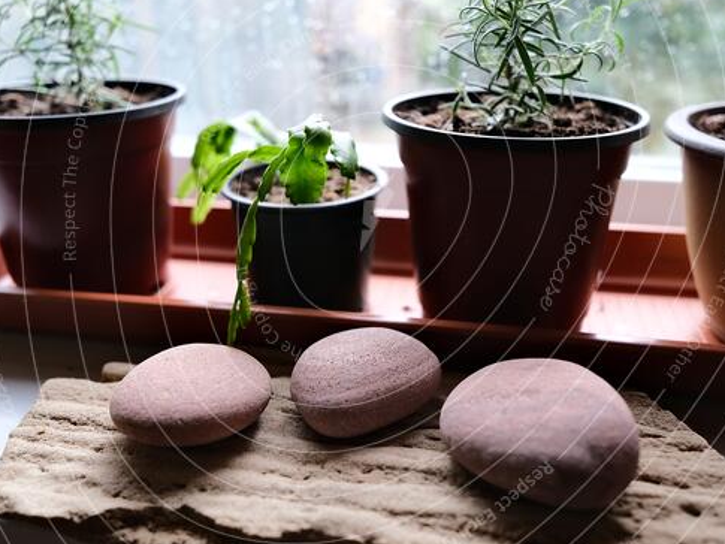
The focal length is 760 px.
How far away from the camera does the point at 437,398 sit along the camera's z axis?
0.47 metres

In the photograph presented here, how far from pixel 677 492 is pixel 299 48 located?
1.71 ft

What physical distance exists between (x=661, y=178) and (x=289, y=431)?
418 millimetres

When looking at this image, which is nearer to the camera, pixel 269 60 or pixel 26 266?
pixel 26 266

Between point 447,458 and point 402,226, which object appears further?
point 402,226

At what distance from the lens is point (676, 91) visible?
667 millimetres

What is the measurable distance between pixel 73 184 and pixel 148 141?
6cm

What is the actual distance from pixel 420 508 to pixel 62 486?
7.5 inches

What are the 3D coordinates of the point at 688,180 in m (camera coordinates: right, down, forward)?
(0.21, -0.06, 0.49)

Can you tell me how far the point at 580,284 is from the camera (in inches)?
19.8

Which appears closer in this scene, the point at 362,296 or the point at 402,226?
the point at 362,296

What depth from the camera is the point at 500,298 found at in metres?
0.50

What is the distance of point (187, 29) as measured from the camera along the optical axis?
2.46 ft

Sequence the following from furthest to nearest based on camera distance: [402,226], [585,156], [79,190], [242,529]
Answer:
[402,226], [79,190], [585,156], [242,529]

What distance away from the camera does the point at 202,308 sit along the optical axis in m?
0.53

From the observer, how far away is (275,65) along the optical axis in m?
0.74

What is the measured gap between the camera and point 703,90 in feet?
2.16

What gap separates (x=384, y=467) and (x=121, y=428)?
0.15 metres

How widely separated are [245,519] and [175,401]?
0.08 metres

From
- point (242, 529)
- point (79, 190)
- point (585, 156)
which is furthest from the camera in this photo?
point (79, 190)

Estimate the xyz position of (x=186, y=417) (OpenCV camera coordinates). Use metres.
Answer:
(-0.09, 0.08, 0.41)

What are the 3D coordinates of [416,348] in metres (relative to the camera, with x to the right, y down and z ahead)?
(0.03, 0.05, 0.46)

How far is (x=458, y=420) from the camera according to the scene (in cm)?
41
